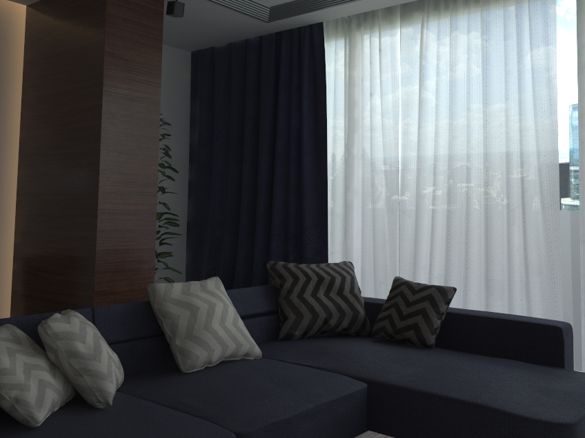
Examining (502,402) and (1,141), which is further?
(1,141)

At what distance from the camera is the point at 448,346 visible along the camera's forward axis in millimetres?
3466

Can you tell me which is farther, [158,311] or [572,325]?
[572,325]

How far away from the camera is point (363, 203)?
15.0 ft

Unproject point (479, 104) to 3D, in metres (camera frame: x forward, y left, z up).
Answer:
(4.05, -1.26, 0.77)

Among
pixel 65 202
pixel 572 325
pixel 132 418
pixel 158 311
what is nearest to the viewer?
pixel 132 418

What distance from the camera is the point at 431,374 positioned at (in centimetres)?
281

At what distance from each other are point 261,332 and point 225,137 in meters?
2.40

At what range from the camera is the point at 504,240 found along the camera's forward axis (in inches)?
155

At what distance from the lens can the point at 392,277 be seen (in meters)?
4.43

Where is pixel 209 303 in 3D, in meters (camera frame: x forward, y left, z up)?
(2.98, 0.40, -0.40)

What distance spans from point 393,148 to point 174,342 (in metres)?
2.32

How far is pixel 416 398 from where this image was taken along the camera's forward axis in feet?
8.72

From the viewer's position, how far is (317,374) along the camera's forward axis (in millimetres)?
2848

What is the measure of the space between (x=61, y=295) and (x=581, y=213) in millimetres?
3321

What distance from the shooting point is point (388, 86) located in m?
4.47

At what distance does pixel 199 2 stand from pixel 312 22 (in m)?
0.93

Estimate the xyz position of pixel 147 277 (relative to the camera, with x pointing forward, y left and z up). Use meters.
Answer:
(4.13, 0.97, -0.39)

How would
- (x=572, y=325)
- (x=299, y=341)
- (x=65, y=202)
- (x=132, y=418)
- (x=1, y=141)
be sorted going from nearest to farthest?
(x=132, y=418) < (x=299, y=341) < (x=572, y=325) < (x=65, y=202) < (x=1, y=141)

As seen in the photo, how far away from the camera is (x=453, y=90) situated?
4.08 meters

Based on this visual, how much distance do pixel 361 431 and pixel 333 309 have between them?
38.0 inches

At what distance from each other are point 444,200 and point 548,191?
71cm
